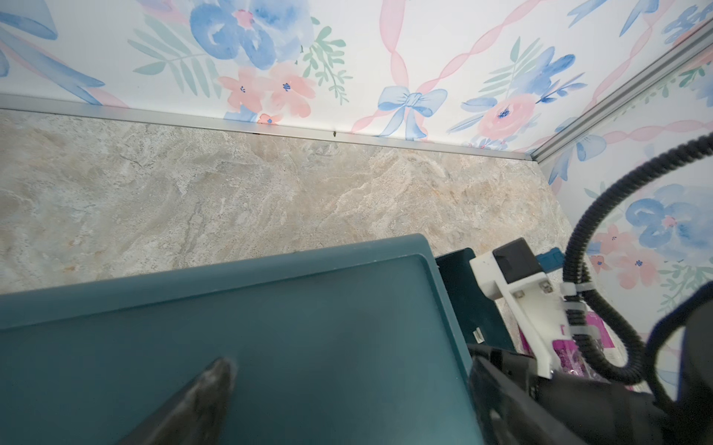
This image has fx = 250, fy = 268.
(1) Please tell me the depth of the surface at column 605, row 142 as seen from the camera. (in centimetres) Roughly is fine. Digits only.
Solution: 61
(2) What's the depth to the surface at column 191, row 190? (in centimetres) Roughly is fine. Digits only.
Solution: 33
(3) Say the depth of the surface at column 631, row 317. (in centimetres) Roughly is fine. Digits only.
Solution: 57
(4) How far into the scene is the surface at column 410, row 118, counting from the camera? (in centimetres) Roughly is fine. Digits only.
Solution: 51
